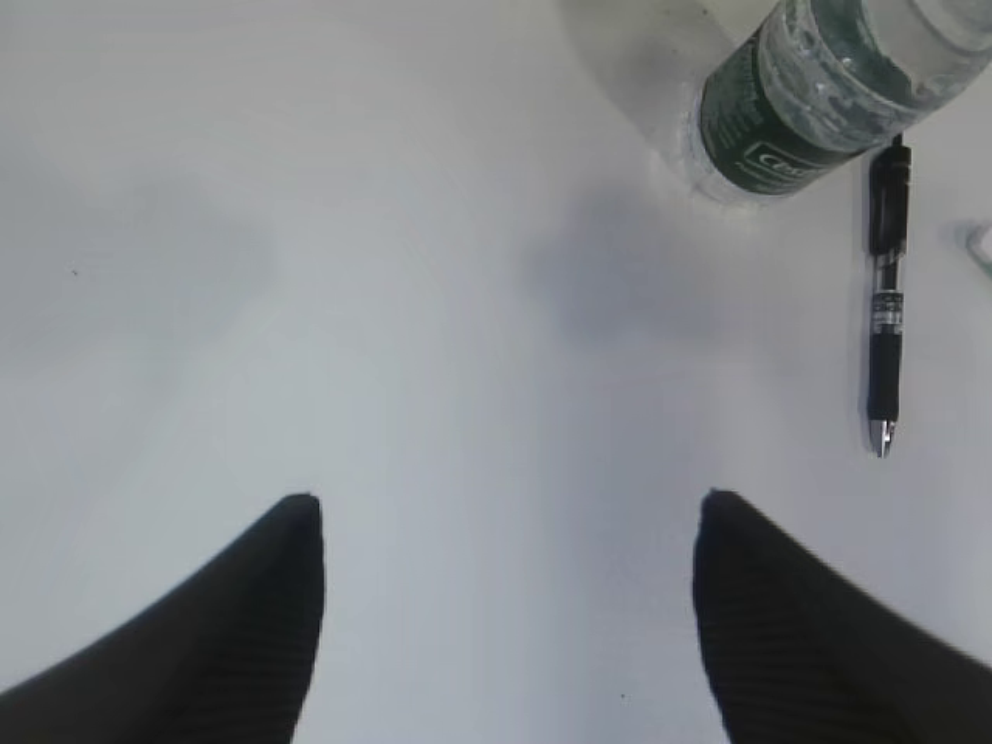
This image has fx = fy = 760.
Q: Please report the up or down distance, in the wrist camera image, between the gripper's pointing line and the bottle at x=834, y=76.
A: 6.6 centimeters up
Q: Is it a move to the right to line the TCP up with the bottle at x=834, y=76? Answer yes or no.
A: yes
Q: Along the approach vector, what's the offset from the TCP to the bottle at x=834, y=76?
A: 14.7 centimeters
Q: Would the hand remain short of the pen at x=890, y=169 following a 50 centimeters forward move along its axis? Answer yes or no.
A: no
